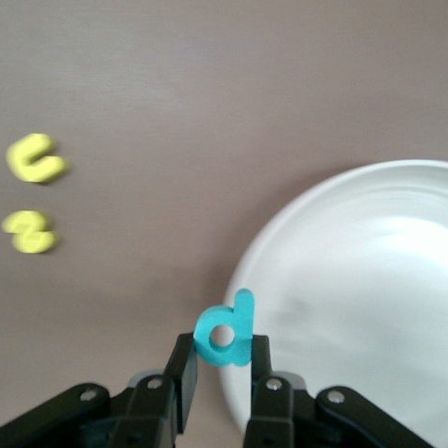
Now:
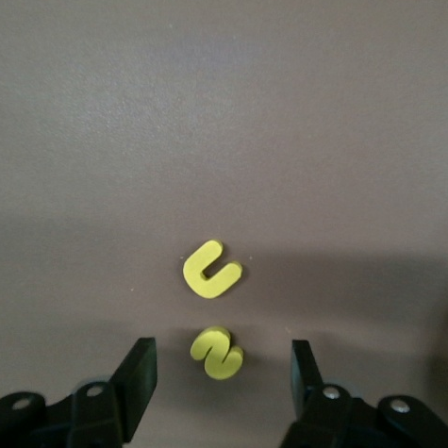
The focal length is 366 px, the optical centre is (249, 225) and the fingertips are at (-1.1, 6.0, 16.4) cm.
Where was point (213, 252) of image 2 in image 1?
[39, 143]
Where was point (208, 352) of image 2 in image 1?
[19, 228]
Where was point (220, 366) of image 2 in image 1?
[29, 242]
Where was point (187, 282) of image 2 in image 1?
[7, 163]
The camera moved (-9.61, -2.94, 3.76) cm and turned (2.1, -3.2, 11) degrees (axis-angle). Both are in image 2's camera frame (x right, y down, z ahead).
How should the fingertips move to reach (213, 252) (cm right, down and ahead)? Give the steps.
Same point in image 1: (39, 143)
Lens distortion: small
Corrected for the turn = (39, 143) rotated by (-2.1, 3.2, -11) degrees = (56, 197)
Parallax in x = 56 - 213 = -157 px
Pixels from centre = 56 - 249 = -193 px
Depth = (focal length * move right - pixels from centre * move ahead) / parallax = (366 * (-9.61) - (-193) * 3.76) / (-157) = (-3517.26 - (-725.68)) / (-157) = -2791.58 / (-157) = 17.8 cm
Right of the camera = (x - centre x) * depth / focal length = (213 - 249) * 17.8 / 366 = -1.8 cm
Down from the camera = (y - centre y) * depth / focal length = (252 - 225) * 17.8 / 366 = 1.3 cm
Offset = (right, down, depth) - fingertips = (-1.8, 1.3, 17.8) - (-1.1, 6.0, 16.4) = (-0.7, -4.7, 1.4) cm
If I closed now, would that point be between the fingertips? no
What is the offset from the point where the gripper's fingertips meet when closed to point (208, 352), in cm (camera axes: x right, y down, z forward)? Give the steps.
Same point in image 1: (19, 228)
Lens distortion: small
Corrected for the turn = (19, 228) rotated by (-2.1, 3.2, -11) degrees = (52, 282)
Parallax in x = 52 - 208 = -156 px
Pixels from centre = 52 - 249 = -197 px
Depth = (focal length * move right - pixels from centre * move ahead) / parallax = (366 * (-9.61) - (-197) * 3.76) / (-156) = (-3517.26 - (-740.72)) / (-156) = -2776.54 / (-156) = 17.8 cm
Right of the camera = (x - centre x) * depth / focal length = (208 - 249) * 17.8 / 366 = -2.0 cm
Down from the camera = (y - centre y) * depth / focal length = (352 - 225) * 17.8 / 366 = 6.2 cm
Offset = (right, down, depth) - fingertips = (-2.0, 6.2, 17.8) - (-1.1, 6.0, 16.4) = (-0.9, 0.2, 1.4) cm
If I closed now, would that point be between the fingertips? maybe
